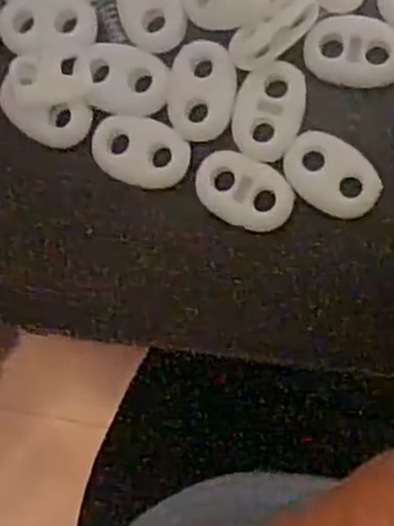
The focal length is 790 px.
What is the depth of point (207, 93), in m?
0.175
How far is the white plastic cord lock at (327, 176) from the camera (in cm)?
17.6
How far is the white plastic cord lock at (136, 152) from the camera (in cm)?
17.8
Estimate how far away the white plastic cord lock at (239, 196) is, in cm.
17.4
